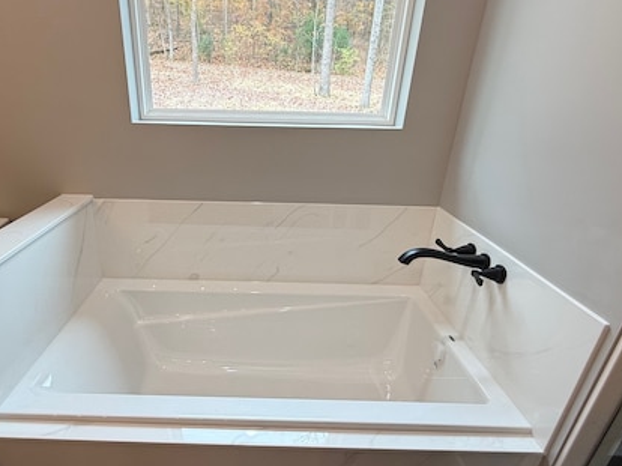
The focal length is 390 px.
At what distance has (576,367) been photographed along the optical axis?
1.05 metres

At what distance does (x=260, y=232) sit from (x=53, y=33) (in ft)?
3.61

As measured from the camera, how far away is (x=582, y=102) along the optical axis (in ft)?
3.64

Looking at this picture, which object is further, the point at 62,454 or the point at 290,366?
the point at 290,366

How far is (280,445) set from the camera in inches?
39.7

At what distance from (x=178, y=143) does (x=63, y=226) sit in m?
0.56

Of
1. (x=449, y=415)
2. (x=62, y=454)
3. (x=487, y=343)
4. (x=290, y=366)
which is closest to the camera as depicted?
(x=62, y=454)

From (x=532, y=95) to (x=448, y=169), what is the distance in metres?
0.51

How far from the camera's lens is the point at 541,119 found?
125 cm

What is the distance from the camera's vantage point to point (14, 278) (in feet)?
3.50

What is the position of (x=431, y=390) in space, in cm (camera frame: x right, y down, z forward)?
(43, 59, 152)

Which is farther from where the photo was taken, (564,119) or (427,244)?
(427,244)

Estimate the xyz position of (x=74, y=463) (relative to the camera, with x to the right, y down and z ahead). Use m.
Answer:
(-0.66, 0.64, 0.96)

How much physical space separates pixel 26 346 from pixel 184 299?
67 cm

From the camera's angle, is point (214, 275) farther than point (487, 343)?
Yes

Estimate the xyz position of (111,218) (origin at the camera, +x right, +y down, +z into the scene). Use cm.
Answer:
(-89, -6, 164)

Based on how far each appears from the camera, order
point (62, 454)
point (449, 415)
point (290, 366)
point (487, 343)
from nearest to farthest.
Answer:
1. point (62, 454)
2. point (449, 415)
3. point (487, 343)
4. point (290, 366)

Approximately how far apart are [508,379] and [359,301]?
0.65 m

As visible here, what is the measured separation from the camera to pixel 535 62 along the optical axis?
1296 mm

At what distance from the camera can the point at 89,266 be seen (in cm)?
159

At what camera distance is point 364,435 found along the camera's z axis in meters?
1.07

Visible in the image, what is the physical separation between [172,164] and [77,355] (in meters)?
0.84

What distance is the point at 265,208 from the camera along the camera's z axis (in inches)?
68.3
